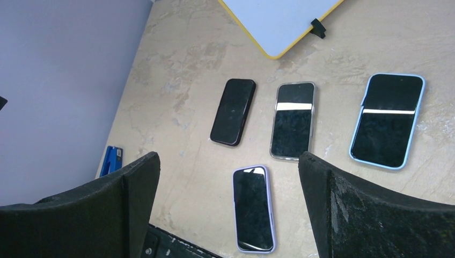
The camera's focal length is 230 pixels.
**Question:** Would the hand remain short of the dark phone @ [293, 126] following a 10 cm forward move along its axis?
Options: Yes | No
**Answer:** Yes

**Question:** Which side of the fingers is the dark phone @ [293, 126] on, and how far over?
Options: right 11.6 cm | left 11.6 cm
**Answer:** right 11.6 cm

